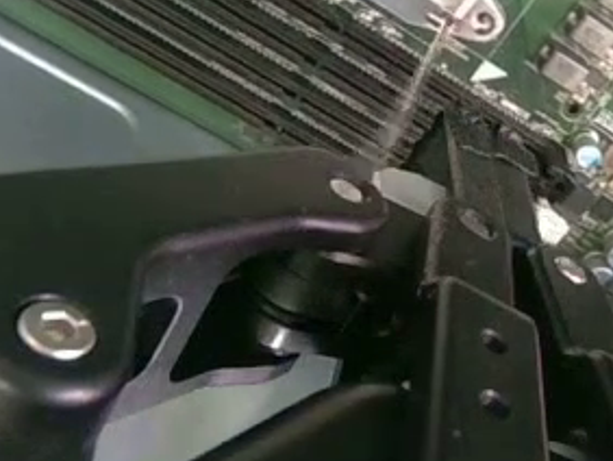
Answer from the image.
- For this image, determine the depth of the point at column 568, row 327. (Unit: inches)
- approximately 4.2in
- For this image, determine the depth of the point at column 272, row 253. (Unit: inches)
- approximately 4.1in
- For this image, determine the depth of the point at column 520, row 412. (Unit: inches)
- approximately 3.2in
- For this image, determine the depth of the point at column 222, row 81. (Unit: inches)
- approximately 8.5in
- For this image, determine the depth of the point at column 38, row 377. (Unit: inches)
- approximately 2.7in
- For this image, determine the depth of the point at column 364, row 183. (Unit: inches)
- approximately 4.5in
